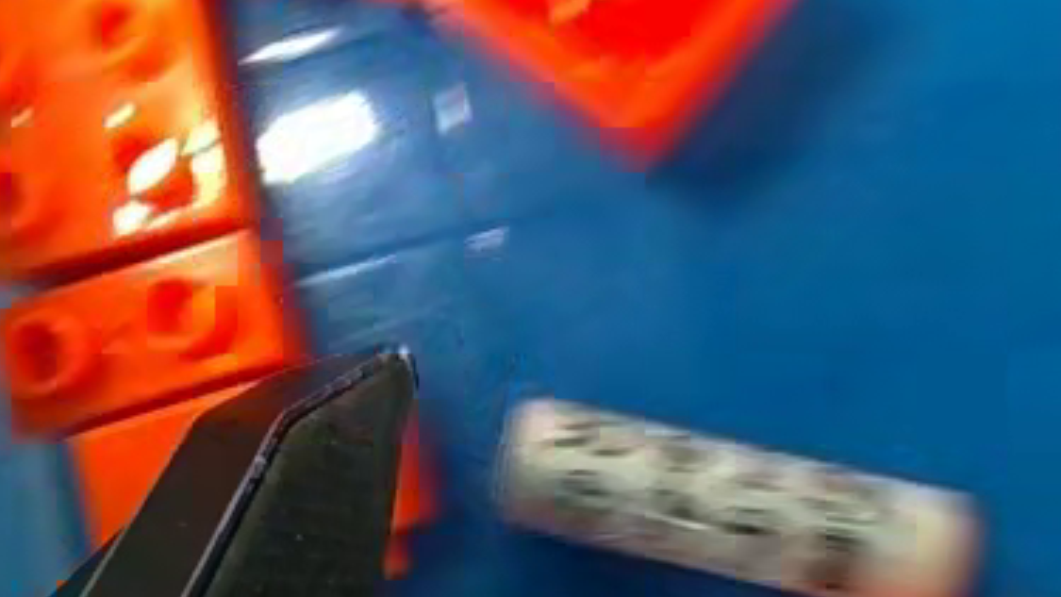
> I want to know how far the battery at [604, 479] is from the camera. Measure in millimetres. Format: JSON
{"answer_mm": 111}
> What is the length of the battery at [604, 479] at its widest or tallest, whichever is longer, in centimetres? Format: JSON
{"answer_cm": 4.9}
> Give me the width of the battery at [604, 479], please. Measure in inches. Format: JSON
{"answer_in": 0.5}
